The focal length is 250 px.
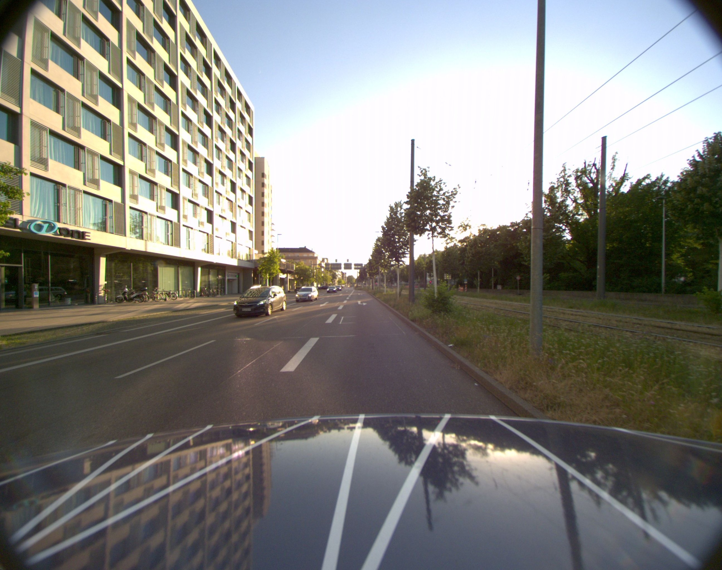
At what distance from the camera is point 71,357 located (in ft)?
21.9

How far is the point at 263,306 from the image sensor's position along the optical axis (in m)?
13.3

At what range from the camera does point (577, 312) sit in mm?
12564

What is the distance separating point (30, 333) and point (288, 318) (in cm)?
923

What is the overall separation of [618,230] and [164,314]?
123 ft

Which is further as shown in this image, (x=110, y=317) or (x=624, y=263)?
(x=624, y=263)

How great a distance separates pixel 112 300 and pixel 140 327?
1600 centimetres

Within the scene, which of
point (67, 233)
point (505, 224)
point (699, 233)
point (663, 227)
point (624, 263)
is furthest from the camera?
point (505, 224)

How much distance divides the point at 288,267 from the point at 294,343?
52928 millimetres

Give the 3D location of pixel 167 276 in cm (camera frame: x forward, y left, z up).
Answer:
(6982, 5377, 317)

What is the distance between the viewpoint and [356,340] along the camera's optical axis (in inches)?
298

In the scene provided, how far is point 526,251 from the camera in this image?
19.6m

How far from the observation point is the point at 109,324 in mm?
11774

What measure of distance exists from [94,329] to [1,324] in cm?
434

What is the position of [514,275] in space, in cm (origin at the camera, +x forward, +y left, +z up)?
(4210, -2526, 202)

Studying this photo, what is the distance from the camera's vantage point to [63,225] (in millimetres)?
15173

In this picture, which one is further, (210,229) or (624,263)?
(210,229)

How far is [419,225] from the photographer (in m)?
9.75

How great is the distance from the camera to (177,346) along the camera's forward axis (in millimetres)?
7623

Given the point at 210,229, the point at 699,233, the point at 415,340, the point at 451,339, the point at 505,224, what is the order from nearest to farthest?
the point at 451,339 < the point at 415,340 < the point at 699,233 < the point at 210,229 < the point at 505,224

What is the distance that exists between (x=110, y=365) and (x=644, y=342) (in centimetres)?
1302

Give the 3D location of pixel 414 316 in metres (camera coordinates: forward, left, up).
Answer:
(9.55, -1.97, -1.06)

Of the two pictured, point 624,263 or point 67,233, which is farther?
point 624,263
